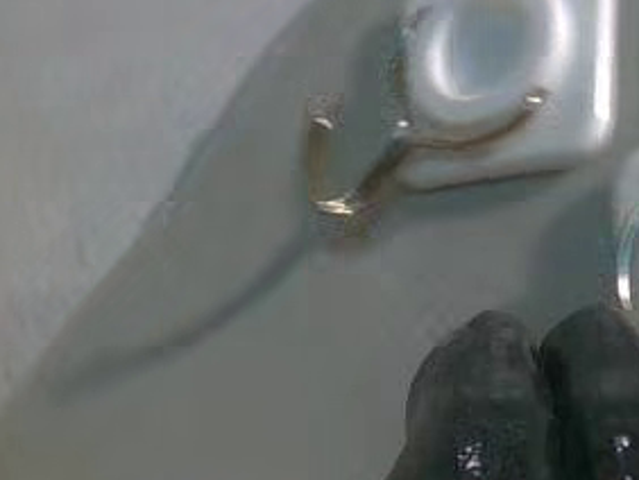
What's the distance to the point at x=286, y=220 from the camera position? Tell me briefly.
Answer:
0.197m or so.
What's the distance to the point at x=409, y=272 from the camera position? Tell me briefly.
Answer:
0.171m or so.
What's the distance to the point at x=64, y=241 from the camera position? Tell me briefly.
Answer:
0.247m or so.
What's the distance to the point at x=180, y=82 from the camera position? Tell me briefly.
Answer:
0.241m or so.
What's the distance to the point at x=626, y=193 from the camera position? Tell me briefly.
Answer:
0.147m or so.
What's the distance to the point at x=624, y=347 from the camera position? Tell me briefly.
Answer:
0.081m or so.
